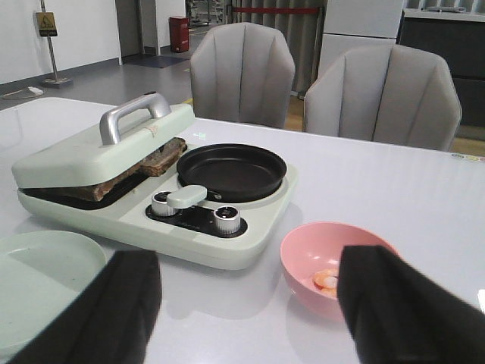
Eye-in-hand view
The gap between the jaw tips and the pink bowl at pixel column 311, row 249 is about 34.4cm.
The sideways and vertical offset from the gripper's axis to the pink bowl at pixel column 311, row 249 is 7.9cm right and 17.1cm down.
